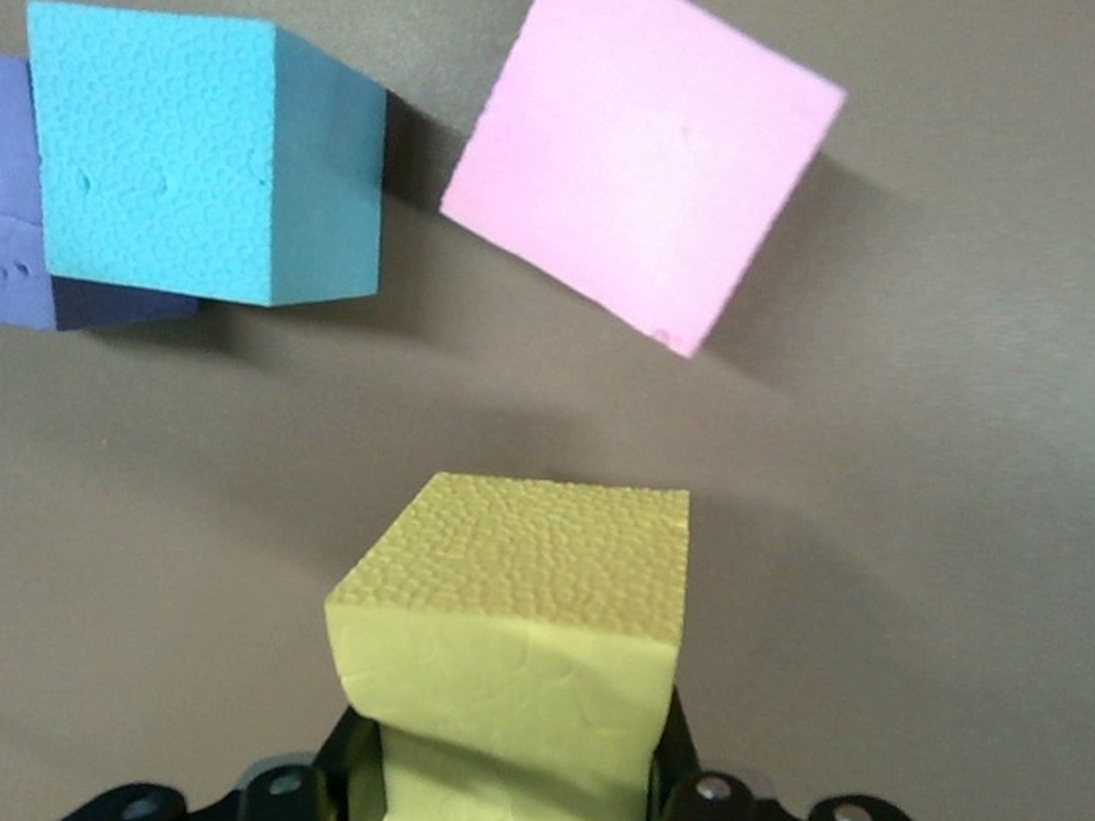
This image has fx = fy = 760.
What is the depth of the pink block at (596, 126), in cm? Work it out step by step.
True span ≈ 6.3 cm
Edges: (503, 72), (769, 226)
Apparent span = √((769 − 503)² + (226 − 72)²) = 307 px
Depth = focal length × true span / apparent span = 760 × 6.3 / 307 = 15.6 cm
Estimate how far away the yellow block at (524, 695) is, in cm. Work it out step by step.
True span ≈ 5.6 cm
Edges: (343, 682), (667, 706)
Apparent span = √((667 − 343)² + (706 − 682)²) = 325 px
Depth = focal length × true span / apparent span = 760 × 5.6 / 325 = 13.1 cm
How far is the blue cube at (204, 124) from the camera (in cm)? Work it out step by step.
True span ≈ 5.9 cm
Edges: (190, 292), (214, 17)
Apparent span = √((214 − 190)² + (292 − 17)²) = 276 px
Depth = focal length × true span / apparent span = 760 × 5.9 / 276 = 16.2 cm
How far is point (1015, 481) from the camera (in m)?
0.217
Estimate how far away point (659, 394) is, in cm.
22.6
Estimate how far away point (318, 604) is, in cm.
26.2
